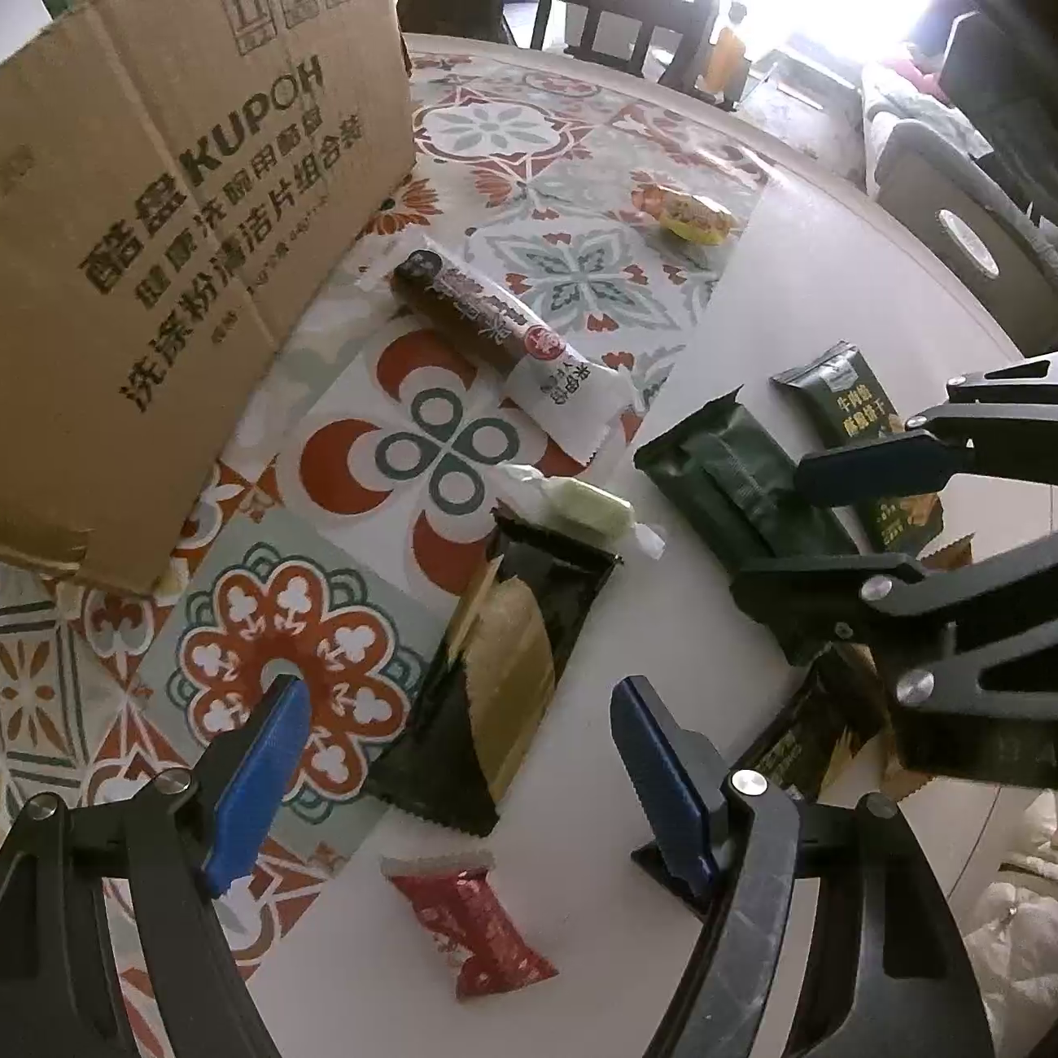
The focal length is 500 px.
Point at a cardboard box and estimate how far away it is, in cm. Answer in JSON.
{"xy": [80, 376], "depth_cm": 8.6}
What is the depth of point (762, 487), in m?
0.14
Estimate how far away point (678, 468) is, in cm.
14.2
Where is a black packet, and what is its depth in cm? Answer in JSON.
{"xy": [717, 465], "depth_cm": 13.9}
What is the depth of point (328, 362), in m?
0.17
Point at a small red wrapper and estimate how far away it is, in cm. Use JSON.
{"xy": [455, 902], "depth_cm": 11.2}
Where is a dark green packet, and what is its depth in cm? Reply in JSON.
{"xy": [487, 692], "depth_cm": 13.0}
